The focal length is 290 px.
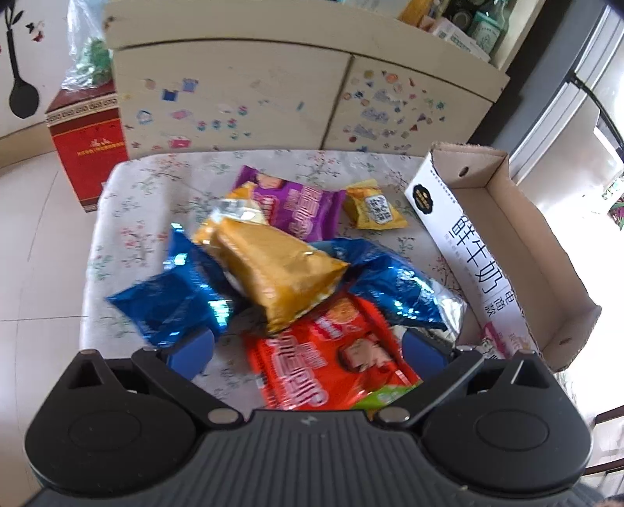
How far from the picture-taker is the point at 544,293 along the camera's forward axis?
326 mm

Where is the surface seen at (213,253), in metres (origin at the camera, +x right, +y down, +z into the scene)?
(-0.074, -0.006, 0.219)

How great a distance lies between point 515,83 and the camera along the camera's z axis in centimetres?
35.7

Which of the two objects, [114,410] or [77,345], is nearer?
[114,410]

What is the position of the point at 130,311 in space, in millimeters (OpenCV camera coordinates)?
(-116, 32, 162)

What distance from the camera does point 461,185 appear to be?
1.272 ft

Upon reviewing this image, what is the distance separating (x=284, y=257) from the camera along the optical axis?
203 millimetres

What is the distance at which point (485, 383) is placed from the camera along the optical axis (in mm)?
74

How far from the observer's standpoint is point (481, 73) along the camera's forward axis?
30.4 cm

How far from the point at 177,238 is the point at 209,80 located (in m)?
0.193

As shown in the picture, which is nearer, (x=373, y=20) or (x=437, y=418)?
(x=437, y=418)

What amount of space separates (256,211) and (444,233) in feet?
0.703

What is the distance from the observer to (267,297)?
198 millimetres

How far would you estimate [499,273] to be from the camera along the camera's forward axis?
245mm

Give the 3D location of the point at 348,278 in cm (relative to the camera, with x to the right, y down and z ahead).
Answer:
(2.8, 1.1, 20.4)

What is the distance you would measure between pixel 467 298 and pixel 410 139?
26.1cm

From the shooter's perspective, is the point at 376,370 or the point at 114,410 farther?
the point at 376,370

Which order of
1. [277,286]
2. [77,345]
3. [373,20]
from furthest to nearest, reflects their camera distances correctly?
[77,345], [373,20], [277,286]

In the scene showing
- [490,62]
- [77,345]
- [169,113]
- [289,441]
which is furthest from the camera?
[77,345]

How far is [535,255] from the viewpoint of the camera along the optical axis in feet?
1.163

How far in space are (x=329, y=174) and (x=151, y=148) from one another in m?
0.236

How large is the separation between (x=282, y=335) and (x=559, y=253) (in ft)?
1.356

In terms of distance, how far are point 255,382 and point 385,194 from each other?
0.907ft
